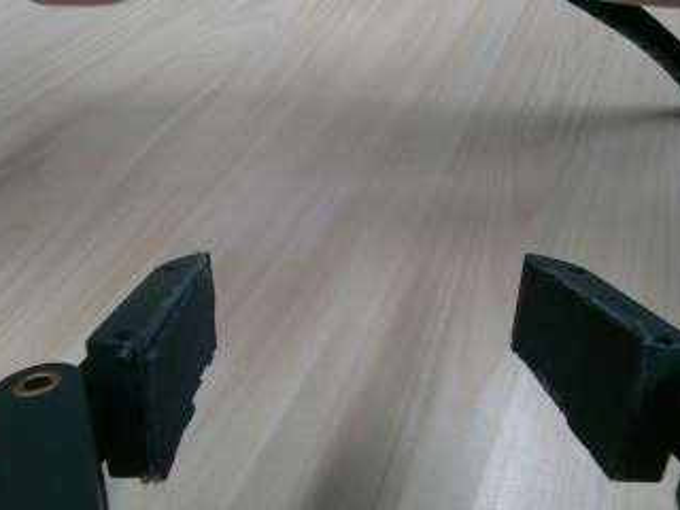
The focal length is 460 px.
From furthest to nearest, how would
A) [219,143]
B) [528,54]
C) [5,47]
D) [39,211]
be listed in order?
1. [528,54]
2. [5,47]
3. [219,143]
4. [39,211]

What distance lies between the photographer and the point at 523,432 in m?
0.14

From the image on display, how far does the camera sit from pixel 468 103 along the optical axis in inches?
9.27

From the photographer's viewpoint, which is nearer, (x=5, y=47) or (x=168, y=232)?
(x=168, y=232)

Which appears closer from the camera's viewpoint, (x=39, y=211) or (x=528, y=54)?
(x=39, y=211)

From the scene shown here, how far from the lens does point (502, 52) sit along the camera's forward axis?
26.5 centimetres

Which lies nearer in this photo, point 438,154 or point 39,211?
point 39,211

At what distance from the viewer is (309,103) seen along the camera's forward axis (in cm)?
22.5

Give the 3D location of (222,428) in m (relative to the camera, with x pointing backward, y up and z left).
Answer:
(-0.135, -0.051, 0.035)

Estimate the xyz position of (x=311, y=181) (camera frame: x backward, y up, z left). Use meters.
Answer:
(-0.195, 0.031, 0.012)

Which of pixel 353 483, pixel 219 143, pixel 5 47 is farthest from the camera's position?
pixel 5 47

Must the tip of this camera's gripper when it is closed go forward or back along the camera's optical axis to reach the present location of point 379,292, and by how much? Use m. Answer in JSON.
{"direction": "forward", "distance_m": 0.054}

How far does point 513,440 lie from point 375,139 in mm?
137

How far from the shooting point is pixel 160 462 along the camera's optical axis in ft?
0.23

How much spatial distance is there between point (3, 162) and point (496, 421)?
8.38 inches

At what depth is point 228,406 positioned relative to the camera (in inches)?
5.48

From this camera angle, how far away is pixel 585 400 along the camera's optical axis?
8.1 cm

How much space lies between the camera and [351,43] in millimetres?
258

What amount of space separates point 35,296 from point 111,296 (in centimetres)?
2.6

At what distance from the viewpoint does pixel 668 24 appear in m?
0.30

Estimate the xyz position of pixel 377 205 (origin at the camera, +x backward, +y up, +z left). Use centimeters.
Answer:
(-19.1, 2.1, -1.5)

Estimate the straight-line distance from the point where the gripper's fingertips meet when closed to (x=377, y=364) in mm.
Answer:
47

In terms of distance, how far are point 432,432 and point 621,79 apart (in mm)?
231

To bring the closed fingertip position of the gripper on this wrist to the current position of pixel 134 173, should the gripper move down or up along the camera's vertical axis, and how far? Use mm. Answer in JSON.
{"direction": "up", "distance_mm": 42}

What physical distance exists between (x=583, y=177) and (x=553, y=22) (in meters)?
0.14

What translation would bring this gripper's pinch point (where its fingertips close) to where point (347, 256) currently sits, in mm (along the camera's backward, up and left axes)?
(-61, 7, 3)
